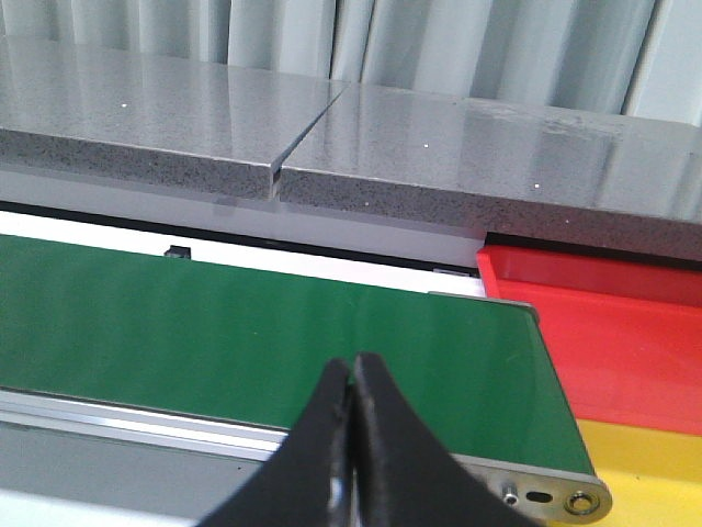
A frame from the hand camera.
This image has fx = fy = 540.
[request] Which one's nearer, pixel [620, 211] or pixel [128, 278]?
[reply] Pixel [128, 278]
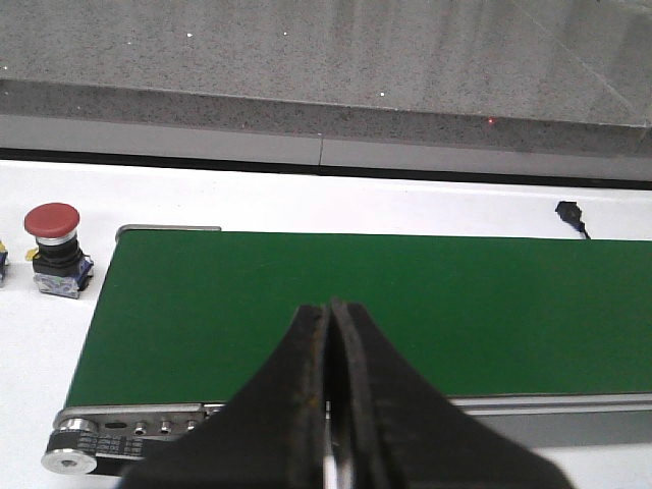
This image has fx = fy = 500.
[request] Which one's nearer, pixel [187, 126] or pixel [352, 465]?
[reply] Pixel [352, 465]
